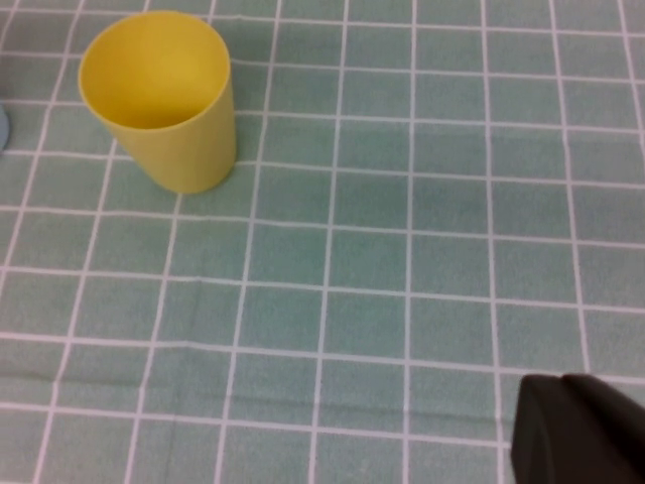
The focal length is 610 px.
depth of the spot at pixel (x=347, y=132)
(in centimetres) Digits only.
40.4
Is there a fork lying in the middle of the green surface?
No, there isn't.
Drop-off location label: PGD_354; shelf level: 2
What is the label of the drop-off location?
The drop-off location label is PGD_354.
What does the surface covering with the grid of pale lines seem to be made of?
It seems to be made of fabric, like a tablecloth.
What's the distance between the spot at pixel (x=391, y=222) and the yellow cup at pixel (x=162, y=96), in centimetres? Digits only.
16.3
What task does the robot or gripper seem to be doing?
Possibly moving or picking up tableware
Camera distance of the spot at pixel (x=391, y=222), in centimetres? Digits only.
37.9
Estimate the distance from the camera to the yellow cup at pixel (x=162, y=96). (in centimetres) Digits only.
38.1
